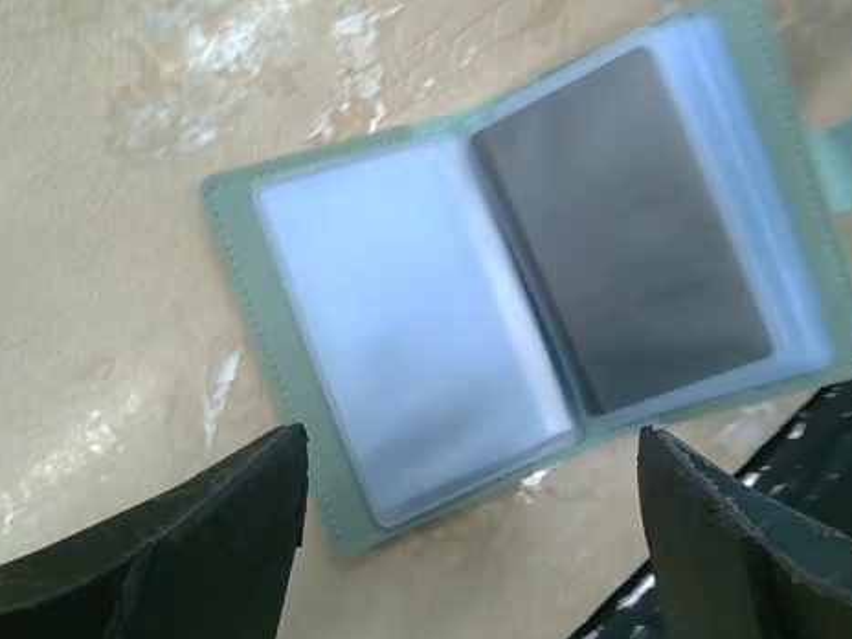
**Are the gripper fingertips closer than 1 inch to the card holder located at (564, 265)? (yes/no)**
No.

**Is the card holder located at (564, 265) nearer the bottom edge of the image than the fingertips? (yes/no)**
No.

